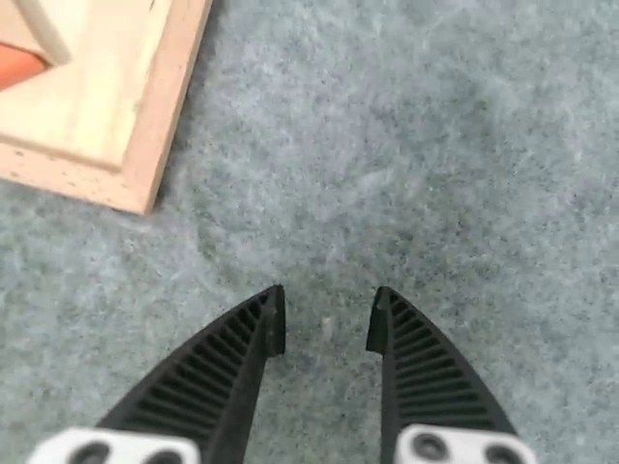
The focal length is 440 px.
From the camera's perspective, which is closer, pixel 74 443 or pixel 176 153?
pixel 74 443

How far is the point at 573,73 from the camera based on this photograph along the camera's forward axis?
16.2cm

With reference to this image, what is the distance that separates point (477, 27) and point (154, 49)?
4.38 inches

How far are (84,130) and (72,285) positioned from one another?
4.4cm

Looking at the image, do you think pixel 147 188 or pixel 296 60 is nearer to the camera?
pixel 147 188

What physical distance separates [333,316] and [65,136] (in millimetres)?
94

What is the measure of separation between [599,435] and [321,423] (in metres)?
0.100

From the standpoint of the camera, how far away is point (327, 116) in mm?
145

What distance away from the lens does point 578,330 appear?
0.155 metres

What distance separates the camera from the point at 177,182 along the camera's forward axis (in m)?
0.133

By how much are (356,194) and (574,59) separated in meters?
0.100

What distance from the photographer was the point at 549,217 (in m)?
0.157

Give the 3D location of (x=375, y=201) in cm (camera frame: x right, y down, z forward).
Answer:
(2.3, -0.9, 14.5)

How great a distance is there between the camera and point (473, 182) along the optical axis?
0.152 m

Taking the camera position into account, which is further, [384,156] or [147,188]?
[384,156]

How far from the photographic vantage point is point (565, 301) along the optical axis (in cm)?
15.5

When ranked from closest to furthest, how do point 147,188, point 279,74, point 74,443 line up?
point 74,443 → point 147,188 → point 279,74

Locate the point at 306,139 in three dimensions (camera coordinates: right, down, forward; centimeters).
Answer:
(0.0, -2.9, 14.3)

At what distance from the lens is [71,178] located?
11.7 cm

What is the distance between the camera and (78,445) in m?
0.070

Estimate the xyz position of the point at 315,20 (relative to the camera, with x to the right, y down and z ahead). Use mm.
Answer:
(3, -69, 147)

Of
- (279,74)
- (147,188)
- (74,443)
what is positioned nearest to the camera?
(74,443)

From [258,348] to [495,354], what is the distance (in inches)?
3.46
